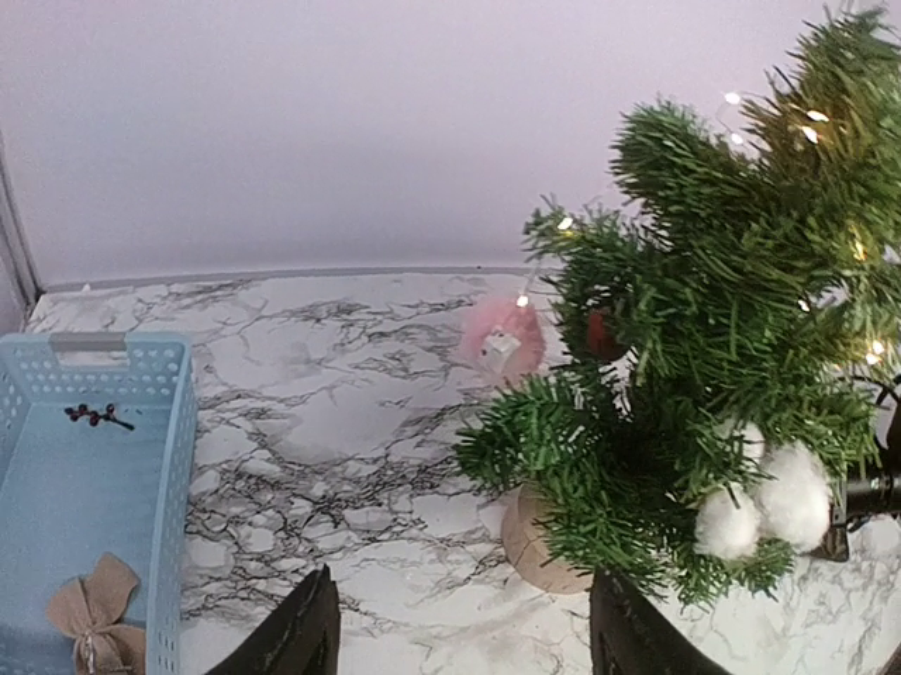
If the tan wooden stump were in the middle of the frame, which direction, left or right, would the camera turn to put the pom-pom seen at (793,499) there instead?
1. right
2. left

1

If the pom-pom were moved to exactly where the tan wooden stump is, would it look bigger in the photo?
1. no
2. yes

1

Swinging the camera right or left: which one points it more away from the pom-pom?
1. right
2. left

2

